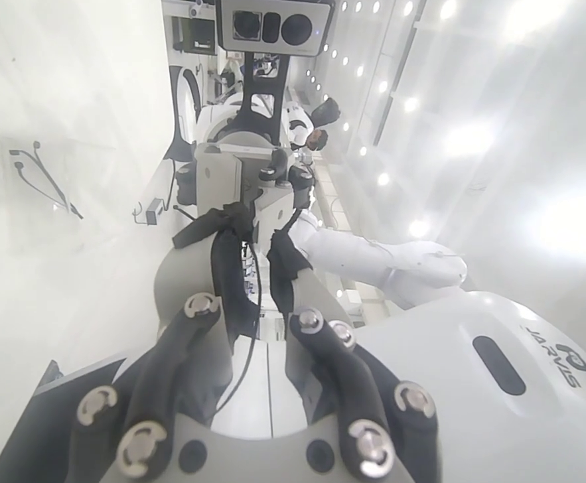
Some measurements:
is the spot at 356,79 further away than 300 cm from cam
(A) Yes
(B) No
A
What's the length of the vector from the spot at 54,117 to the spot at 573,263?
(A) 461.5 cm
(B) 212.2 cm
A
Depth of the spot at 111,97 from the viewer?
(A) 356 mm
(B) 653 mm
A
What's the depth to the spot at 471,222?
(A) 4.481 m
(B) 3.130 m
A
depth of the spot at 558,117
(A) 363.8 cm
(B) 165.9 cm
A
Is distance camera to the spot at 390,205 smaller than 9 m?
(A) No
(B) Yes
B
